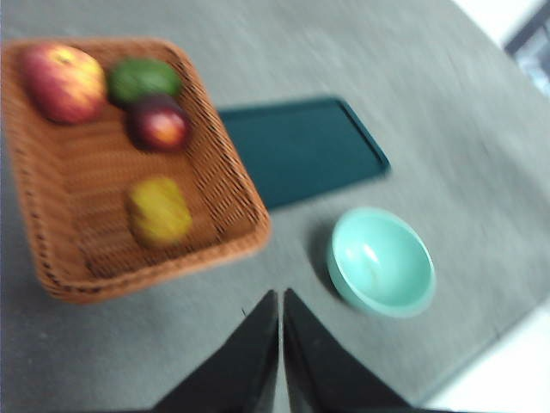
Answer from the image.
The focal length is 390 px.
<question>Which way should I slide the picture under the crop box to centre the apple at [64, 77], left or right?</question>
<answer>right</answer>
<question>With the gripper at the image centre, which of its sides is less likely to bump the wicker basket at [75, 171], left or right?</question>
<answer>right</answer>
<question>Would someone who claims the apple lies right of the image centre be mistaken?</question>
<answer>yes</answer>
